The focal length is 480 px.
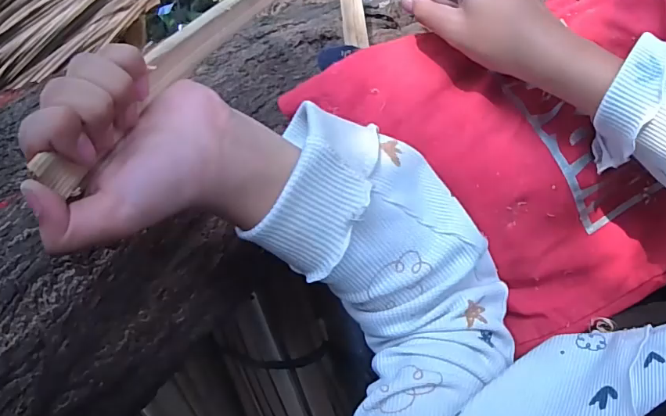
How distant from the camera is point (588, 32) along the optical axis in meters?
0.303

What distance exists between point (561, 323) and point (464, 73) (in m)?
0.218

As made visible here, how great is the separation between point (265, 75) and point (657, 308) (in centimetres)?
43.1

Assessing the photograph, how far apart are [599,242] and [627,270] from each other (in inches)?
1.35

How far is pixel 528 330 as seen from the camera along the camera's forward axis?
363 millimetres

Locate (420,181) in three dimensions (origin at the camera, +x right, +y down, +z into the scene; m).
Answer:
(0.057, -0.018, 0.311)

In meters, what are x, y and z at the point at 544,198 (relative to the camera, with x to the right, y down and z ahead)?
(0.149, -0.006, 0.316)

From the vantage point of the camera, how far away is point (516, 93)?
13.00 inches

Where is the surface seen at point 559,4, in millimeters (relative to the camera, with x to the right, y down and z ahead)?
(180, -174, 344)

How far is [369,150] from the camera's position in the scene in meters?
0.286

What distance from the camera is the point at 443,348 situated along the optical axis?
30.6 centimetres

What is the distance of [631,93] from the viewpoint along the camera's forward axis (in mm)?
235

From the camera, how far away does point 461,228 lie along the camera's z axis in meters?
0.305

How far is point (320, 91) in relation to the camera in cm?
34.5

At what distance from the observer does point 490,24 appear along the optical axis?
27.0 centimetres
